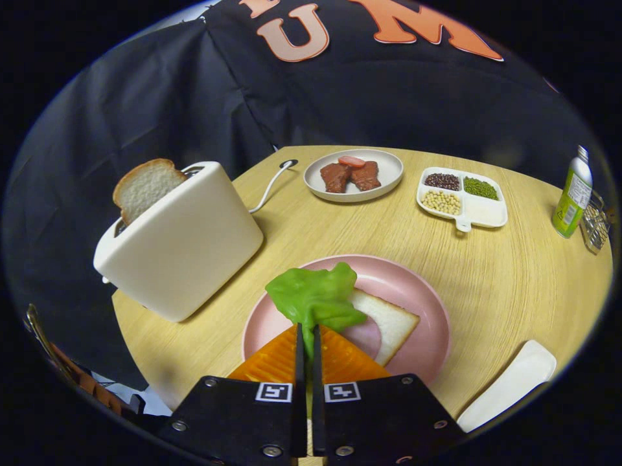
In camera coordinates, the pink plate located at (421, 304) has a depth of 7 in.
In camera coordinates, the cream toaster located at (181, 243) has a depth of 8 in.
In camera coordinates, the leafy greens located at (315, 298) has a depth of 6 in.
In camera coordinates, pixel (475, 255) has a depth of 9 in.
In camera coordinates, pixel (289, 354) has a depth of 4 in.
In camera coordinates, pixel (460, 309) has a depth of 7 in.
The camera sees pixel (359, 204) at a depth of 14 in.
